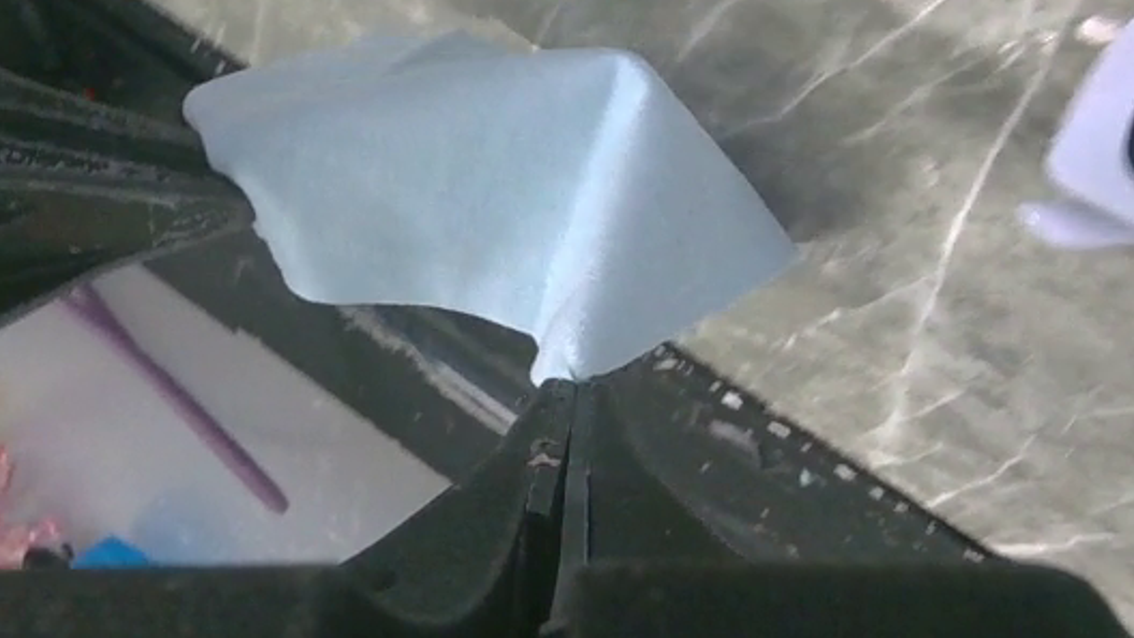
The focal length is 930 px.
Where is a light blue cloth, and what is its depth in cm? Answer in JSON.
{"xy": [475, 179], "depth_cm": 18.3}
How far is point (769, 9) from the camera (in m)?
0.223
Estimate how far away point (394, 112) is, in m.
0.180
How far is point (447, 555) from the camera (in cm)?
7.7
